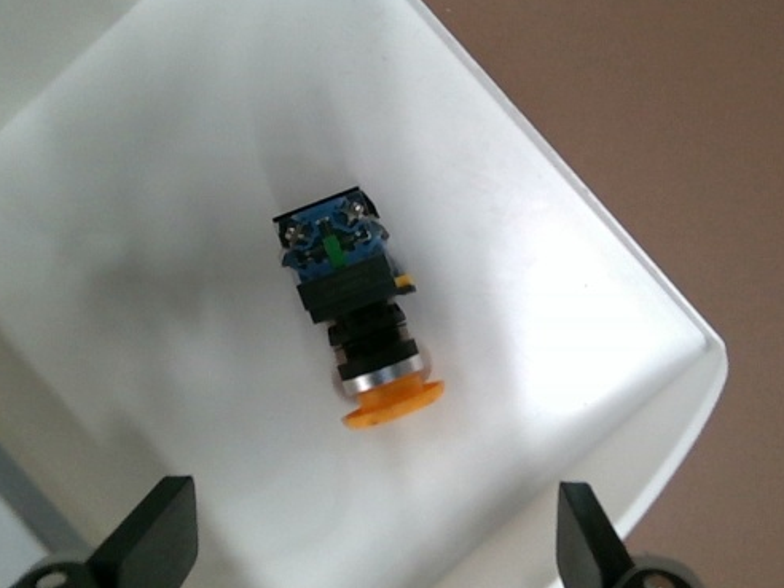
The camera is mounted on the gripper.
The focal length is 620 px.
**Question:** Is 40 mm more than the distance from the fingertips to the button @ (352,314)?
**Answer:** no

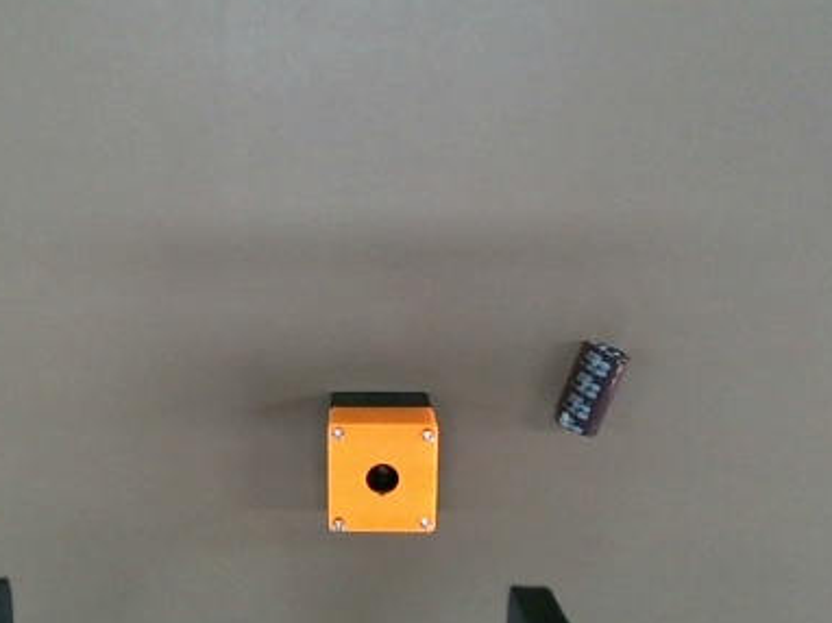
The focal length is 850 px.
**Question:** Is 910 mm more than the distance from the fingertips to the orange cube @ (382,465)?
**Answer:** yes

